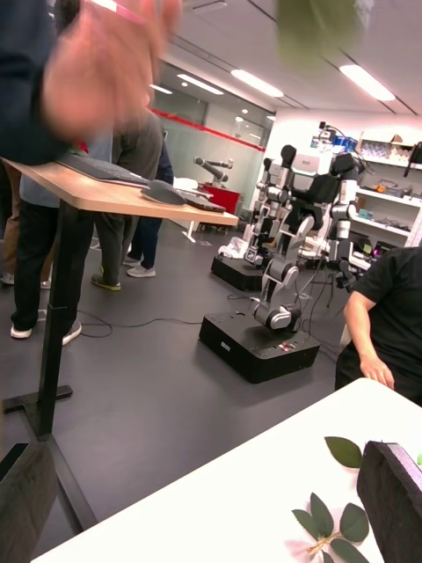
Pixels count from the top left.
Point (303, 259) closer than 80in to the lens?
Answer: nope
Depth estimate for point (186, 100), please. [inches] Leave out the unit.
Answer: 207.0
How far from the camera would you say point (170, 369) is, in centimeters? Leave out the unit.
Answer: 202.2
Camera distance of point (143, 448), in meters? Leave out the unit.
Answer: 1.442
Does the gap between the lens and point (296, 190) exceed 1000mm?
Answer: yep
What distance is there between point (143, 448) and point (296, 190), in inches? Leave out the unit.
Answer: 64.6
